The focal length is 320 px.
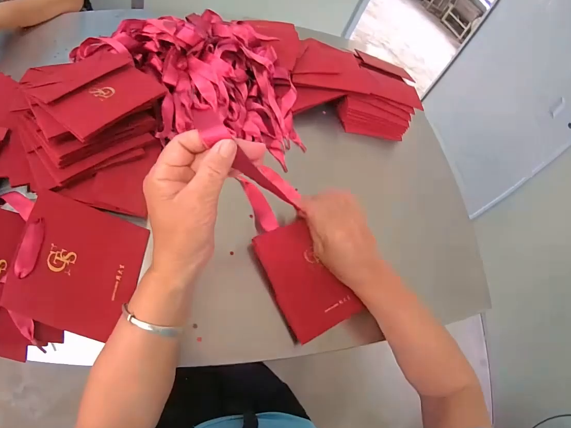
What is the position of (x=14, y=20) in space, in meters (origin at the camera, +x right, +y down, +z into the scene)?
(-0.561, -0.449, 0.403)

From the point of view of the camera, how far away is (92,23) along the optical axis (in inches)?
22.77

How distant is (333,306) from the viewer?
1.273 ft

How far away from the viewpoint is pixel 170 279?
235 millimetres

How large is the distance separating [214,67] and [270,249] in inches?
10.32

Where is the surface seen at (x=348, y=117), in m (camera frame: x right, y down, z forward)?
(0.118, -0.172, 0.549)

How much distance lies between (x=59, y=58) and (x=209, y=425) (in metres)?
0.835

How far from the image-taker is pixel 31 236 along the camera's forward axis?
0.800ft

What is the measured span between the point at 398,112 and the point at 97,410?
66.3cm

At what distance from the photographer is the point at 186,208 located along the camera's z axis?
0.221 m

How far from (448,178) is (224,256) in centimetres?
50.9

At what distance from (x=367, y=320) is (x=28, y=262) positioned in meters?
0.412

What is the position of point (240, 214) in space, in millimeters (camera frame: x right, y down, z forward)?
(-58, 1, 411)

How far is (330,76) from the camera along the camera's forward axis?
53.0 centimetres

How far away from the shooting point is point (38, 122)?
10.68 inches

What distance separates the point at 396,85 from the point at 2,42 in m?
0.870

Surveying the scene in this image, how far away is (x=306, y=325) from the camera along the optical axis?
0.363 metres

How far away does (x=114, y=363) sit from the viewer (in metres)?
0.221
